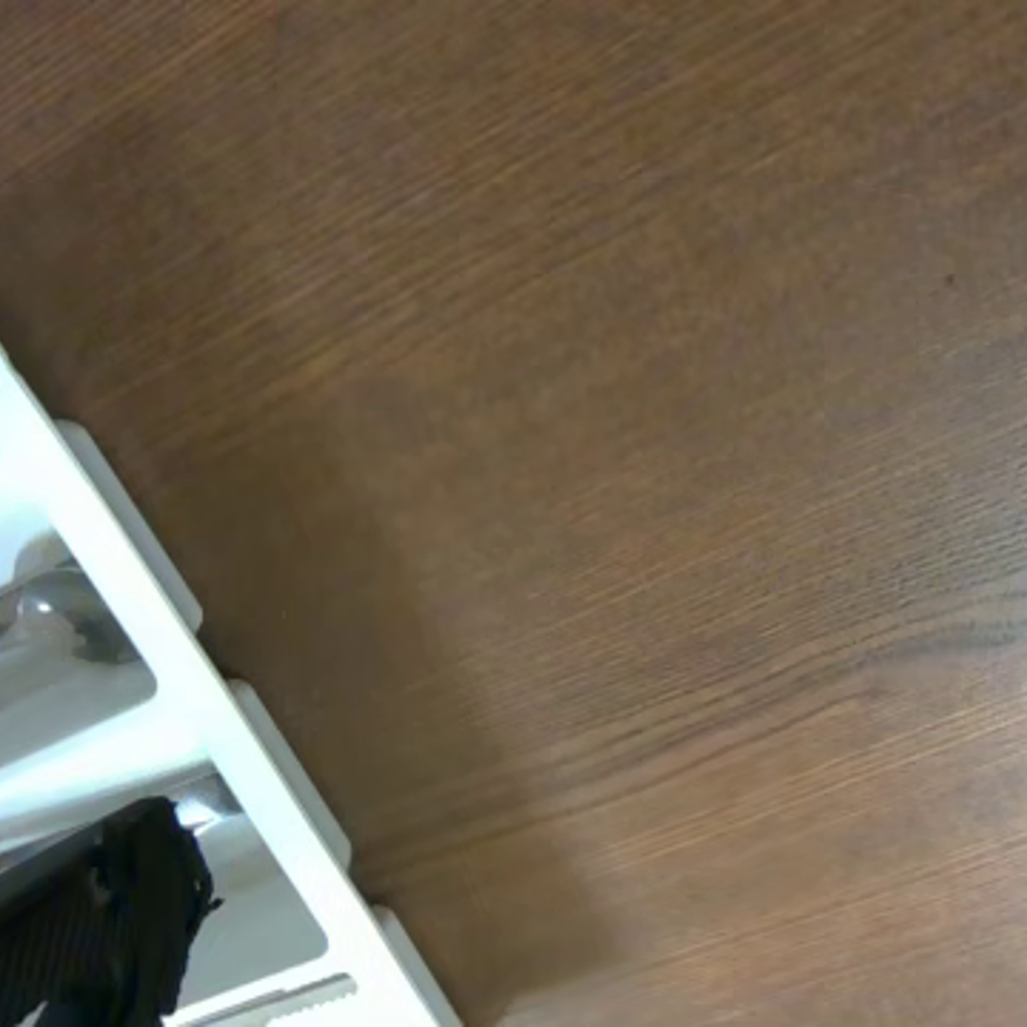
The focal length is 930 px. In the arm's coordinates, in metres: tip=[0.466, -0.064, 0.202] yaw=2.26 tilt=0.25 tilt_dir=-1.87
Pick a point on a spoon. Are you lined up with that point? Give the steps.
Spoon: pixel (49, 614)
Spot straight below the gripper: (727, 476)
Offset right in the picture ≈ -0.251 m
Offset up in the picture ≈ -0.060 m
Picture right, in the arm's axes = (cos(yaw), sin(yaw)) = (cos(2.26), sin(2.26)) = (-0.636, 0.772)
Picture up, in the arm's axes = (-sin(yaw), cos(yaw)) = (-0.772, -0.636)
Move = offset right × picture right + offset up × picture up = -0.251 × (-0.636, 0.772) + (-0.060) × (-0.772, -0.636) = (0.206, -0.156) m
New position = tip + move = (0.466, -0.064) + (0.206, -0.156) = (0.672, -0.220) m
Length of the move = √(0.206² + (-0.156)²) = 0.258 m
Lined up (within 0.02 m)? 0.258 ≥ 0.02, so no
